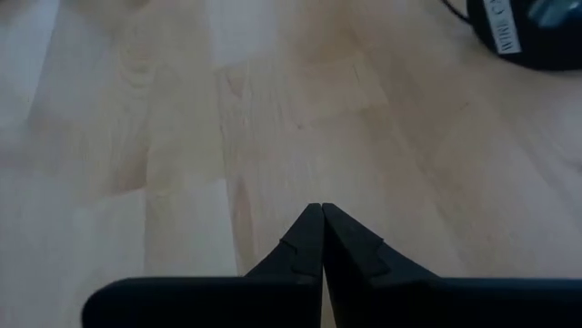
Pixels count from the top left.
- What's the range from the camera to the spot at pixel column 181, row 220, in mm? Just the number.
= 140
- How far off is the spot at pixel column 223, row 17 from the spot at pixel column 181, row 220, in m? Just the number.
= 0.141
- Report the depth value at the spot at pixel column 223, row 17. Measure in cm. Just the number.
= 20.1
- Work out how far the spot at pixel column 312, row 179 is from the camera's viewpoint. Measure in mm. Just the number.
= 136
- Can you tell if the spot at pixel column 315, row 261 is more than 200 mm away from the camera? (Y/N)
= N
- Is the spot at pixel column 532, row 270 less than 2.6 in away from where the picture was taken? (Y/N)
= N
